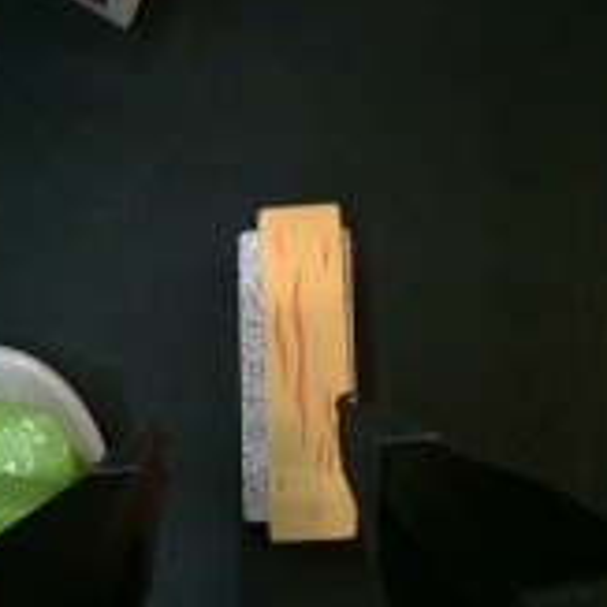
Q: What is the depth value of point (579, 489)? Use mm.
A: 216mm
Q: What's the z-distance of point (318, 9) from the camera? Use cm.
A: 23.7cm
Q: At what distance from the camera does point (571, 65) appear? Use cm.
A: 23.8cm
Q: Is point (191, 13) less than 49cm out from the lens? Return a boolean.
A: True
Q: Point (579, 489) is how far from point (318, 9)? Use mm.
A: 167mm
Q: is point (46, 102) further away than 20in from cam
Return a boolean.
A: False
